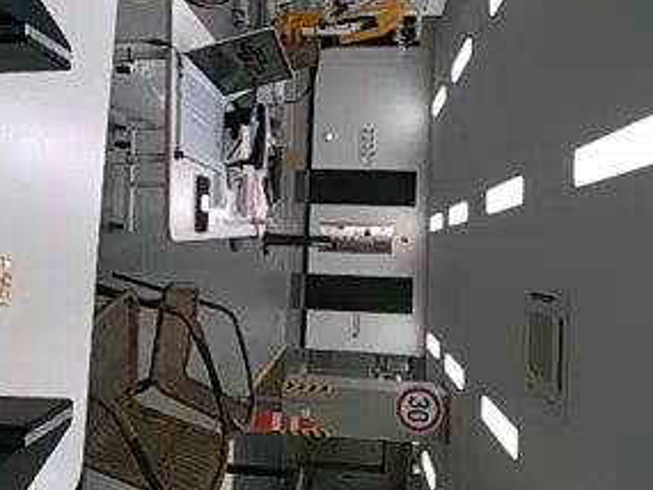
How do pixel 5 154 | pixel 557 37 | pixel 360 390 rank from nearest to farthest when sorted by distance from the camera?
1. pixel 5 154
2. pixel 557 37
3. pixel 360 390

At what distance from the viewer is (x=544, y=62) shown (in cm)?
437.0

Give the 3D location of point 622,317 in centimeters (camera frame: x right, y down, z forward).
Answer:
(174.8, 42.7, 302.9)

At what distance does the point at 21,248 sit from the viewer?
1.561 ft

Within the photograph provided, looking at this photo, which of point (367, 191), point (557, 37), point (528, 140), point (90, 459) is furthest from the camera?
point (367, 191)

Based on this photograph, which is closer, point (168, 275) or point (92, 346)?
point (92, 346)

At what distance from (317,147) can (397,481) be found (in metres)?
6.757

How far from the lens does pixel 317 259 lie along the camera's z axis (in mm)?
10044

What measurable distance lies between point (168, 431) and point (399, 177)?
8.724 meters

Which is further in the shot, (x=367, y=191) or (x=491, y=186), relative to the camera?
(x=367, y=191)

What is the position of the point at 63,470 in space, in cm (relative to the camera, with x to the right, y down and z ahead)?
(-30.4, 26.0, 56.2)

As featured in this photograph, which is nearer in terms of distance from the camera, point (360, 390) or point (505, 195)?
point (505, 195)

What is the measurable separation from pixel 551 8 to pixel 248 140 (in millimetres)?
3865

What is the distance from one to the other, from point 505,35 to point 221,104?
16.447ft

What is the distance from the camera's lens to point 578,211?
3.636 meters

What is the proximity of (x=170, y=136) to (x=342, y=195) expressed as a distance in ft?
29.131

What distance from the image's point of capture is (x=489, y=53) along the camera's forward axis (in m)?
6.107

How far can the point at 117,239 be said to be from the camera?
7.794ft

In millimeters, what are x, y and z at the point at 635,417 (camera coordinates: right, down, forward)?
(1723, 966, 2869)

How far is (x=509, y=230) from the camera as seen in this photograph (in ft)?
16.989

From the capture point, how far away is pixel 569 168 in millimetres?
3813

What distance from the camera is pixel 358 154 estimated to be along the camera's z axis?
9868 mm

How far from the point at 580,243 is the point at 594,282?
0.340m
